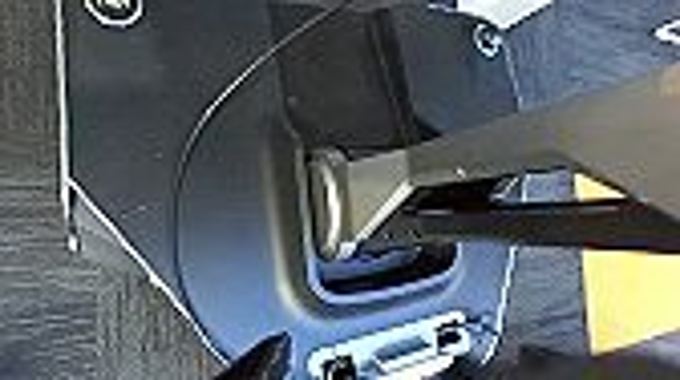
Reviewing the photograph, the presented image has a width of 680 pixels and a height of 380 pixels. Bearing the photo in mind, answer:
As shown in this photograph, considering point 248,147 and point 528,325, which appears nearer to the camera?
point 248,147

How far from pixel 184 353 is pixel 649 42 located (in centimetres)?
176.3

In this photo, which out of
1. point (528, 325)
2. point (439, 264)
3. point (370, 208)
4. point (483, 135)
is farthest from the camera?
point (528, 325)

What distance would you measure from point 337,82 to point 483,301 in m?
0.373

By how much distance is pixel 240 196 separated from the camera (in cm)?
40.2

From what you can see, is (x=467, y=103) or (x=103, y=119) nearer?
(x=103, y=119)

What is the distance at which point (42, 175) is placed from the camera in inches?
22.75

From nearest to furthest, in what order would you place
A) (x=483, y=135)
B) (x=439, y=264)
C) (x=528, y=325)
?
(x=483, y=135) → (x=439, y=264) → (x=528, y=325)

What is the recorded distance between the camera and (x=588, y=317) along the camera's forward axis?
3.773 ft

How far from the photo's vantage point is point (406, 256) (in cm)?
51.5

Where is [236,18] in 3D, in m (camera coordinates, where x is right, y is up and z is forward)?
(-0.121, 0.224, 0.444)

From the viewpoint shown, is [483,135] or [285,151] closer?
[483,135]

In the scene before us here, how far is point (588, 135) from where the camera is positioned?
158 millimetres

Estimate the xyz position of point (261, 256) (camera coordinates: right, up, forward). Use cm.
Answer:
(-8.1, -6.2, 39.7)

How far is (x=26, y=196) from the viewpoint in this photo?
0.569 metres

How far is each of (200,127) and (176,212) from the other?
0.096 meters

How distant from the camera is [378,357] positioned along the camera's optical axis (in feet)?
1.415

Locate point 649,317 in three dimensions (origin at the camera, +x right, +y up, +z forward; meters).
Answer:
(1.038, -0.388, 1.190)

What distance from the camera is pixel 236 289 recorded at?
1.254 ft

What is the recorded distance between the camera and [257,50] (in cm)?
44.5

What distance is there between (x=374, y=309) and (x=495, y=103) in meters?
0.398

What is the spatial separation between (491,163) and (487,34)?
1.620ft

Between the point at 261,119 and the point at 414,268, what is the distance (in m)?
0.280
